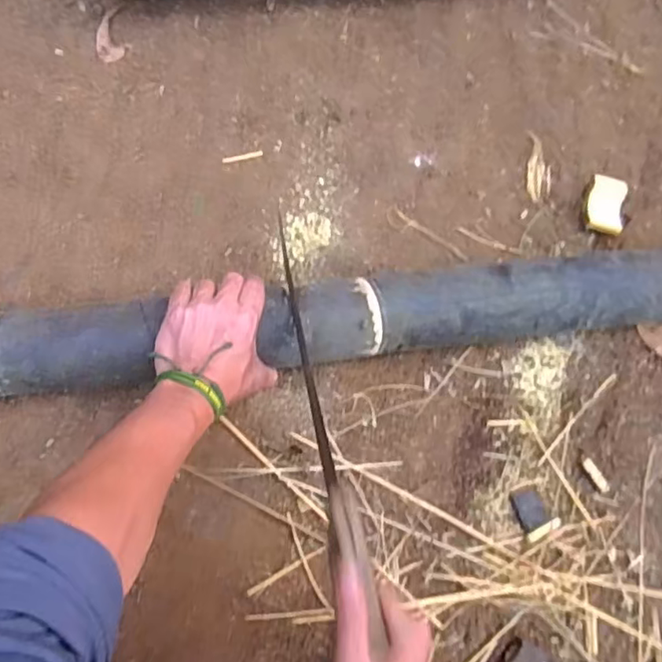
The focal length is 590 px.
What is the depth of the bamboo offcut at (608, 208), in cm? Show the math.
Edges: (609, 176), (601, 233)
Physical size ≈ 6.5 cm
Apparent size = √((609 − 601)² + (233 − 176)²) = 58 px
Distance from the camera = focal length × physical size / apparent size = 590 × 6.5 / 58 = 66.1 cm
